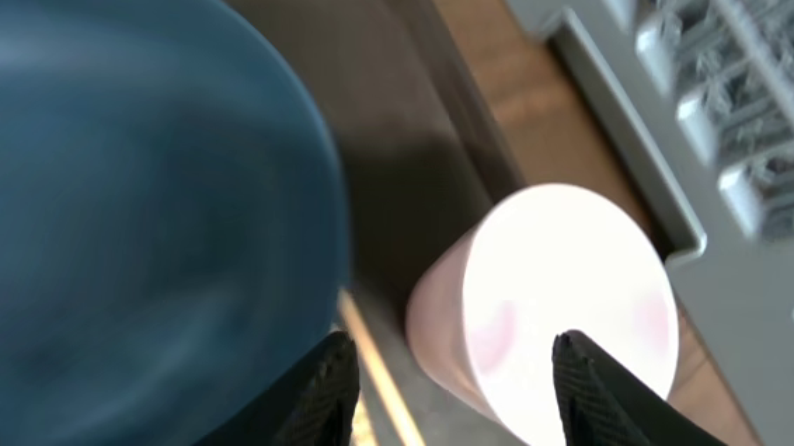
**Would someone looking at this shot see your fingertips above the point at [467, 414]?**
Yes.

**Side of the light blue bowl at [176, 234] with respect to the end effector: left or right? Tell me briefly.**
Left, judging by the image.

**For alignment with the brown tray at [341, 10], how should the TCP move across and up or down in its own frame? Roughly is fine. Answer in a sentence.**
Go 2 in left and 2 in up.

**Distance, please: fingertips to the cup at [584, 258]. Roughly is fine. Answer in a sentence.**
It's 3 in.

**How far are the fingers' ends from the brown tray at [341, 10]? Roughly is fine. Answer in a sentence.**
It measures 8 in.

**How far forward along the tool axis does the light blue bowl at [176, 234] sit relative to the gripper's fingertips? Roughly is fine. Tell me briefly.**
3 in forward.

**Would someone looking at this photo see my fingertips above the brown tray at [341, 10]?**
No.

